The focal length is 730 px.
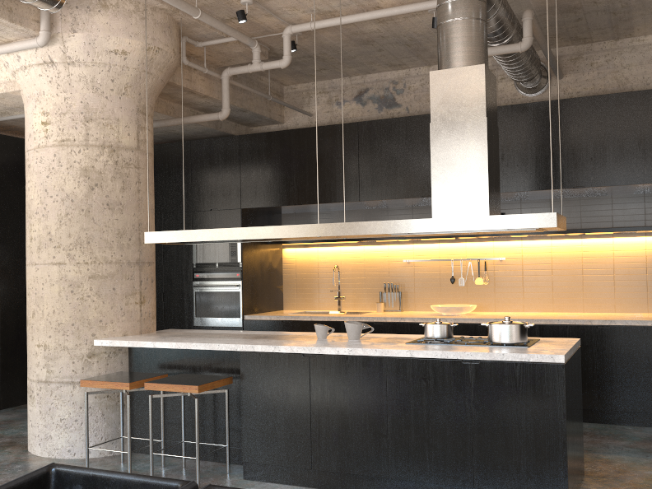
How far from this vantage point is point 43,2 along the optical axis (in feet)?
16.0

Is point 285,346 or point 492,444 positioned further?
point 285,346

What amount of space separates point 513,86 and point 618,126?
1661 mm

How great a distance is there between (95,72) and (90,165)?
2.44 ft

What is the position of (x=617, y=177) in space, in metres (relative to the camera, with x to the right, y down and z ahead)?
(2.65, -0.61, 6.73)

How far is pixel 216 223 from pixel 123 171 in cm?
254

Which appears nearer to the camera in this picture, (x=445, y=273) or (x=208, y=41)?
(x=208, y=41)

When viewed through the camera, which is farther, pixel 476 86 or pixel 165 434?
pixel 165 434

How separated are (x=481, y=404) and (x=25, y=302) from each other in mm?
5761

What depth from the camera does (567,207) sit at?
7862 millimetres

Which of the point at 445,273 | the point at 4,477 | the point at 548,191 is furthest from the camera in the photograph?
the point at 445,273

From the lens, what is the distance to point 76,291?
5.78 meters

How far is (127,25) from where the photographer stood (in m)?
5.79

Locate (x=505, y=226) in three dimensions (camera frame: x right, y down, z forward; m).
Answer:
(1.13, -0.11, 4.62)

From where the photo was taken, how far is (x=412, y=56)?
8122mm

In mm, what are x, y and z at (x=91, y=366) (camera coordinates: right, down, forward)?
(-1875, 979, 5786)

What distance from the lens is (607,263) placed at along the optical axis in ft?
25.2

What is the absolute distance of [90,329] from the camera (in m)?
5.79

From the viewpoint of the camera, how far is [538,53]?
26.3ft

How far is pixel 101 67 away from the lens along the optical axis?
19.1 ft

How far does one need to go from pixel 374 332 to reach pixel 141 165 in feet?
9.87

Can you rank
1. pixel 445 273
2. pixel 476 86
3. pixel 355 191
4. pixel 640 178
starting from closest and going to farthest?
pixel 476 86 → pixel 640 178 → pixel 355 191 → pixel 445 273

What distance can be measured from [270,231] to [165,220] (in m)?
3.79
